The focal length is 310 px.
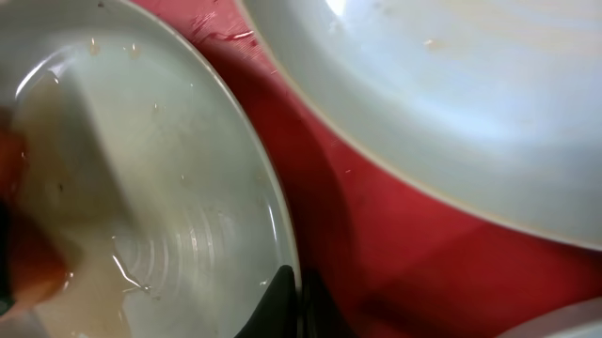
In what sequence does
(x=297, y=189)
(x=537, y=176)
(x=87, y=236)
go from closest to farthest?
(x=537, y=176), (x=297, y=189), (x=87, y=236)

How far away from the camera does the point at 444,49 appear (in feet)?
0.248

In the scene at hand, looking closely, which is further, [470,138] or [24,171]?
[24,171]

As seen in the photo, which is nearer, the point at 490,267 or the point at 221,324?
the point at 490,267

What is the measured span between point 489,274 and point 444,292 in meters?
0.013

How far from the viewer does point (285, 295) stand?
72mm

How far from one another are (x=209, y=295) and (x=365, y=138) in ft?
0.245

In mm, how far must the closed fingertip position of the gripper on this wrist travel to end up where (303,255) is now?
8

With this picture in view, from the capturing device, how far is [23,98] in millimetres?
123

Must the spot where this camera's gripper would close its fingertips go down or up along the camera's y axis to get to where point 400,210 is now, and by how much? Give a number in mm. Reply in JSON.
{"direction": "up", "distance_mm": 22}

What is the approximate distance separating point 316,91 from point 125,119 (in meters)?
0.070

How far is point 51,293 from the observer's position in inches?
5.09

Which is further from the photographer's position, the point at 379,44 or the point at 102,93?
the point at 102,93

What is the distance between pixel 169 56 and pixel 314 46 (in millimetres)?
47

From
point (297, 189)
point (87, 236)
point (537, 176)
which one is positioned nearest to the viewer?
point (537, 176)

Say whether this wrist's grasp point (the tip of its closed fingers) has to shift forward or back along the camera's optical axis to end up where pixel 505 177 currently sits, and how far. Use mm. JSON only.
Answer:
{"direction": "back", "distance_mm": 22}

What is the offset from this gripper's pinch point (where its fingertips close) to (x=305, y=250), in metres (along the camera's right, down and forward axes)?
(0.002, -0.008, 0.004)

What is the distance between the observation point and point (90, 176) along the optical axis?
4.61 inches

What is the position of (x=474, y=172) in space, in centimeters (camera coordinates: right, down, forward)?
(4.4, 0.1, 7.5)

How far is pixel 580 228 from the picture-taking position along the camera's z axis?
68mm

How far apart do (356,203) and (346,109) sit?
2.8 cm

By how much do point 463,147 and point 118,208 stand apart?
0.117m

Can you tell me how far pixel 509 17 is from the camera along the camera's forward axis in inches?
2.77

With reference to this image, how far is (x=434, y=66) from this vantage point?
0.252 ft

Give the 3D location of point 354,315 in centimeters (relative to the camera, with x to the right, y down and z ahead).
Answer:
(1.8, 4.7, 9.6)

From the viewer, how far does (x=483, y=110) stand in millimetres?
74

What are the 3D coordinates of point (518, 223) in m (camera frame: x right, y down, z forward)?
(0.053, 0.014, 0.073)
